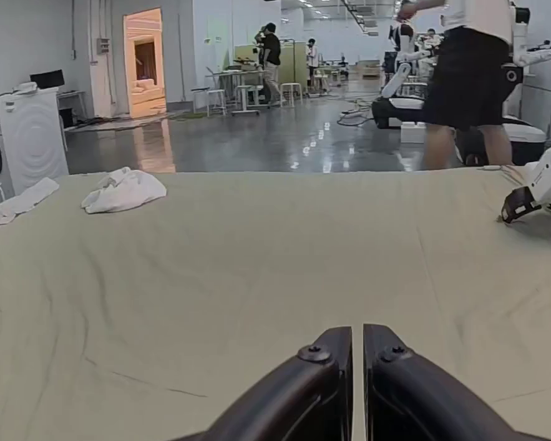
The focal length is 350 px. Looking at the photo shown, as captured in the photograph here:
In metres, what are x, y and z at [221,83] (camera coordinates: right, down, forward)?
(-1.090, -2.509, 6.346)

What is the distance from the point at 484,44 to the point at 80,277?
5.395 ft

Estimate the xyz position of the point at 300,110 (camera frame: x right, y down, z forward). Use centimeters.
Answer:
(37.1, -179.3, 561.9)

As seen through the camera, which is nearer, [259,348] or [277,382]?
[277,382]

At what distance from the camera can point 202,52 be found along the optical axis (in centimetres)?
651.3

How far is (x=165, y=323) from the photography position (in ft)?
1.561

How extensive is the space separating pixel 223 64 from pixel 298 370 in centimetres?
760.0

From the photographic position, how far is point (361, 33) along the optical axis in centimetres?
606.7

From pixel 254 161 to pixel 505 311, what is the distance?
9.657 feet

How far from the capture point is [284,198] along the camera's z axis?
0.861m

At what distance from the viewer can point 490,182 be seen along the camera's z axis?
0.808 m

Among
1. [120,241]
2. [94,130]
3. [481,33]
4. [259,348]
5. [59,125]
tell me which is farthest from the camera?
[94,130]

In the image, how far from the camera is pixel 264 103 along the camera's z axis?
6363 mm

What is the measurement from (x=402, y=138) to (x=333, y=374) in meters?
3.527

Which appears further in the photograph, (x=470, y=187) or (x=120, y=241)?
(x=470, y=187)

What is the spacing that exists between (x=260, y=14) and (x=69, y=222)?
7381 millimetres

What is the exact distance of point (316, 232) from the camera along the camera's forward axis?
0.677 metres

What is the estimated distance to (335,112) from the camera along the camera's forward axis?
5.137 meters

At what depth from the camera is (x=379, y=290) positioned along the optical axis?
0.489 metres

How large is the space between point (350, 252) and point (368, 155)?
2.586 meters

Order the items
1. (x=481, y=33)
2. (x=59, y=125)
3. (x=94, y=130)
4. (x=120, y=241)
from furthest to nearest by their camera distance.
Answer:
1. (x=94, y=130)
2. (x=59, y=125)
3. (x=481, y=33)
4. (x=120, y=241)

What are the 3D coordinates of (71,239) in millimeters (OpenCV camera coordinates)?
(-476, 55, 754)

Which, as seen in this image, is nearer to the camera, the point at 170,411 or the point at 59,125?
the point at 170,411
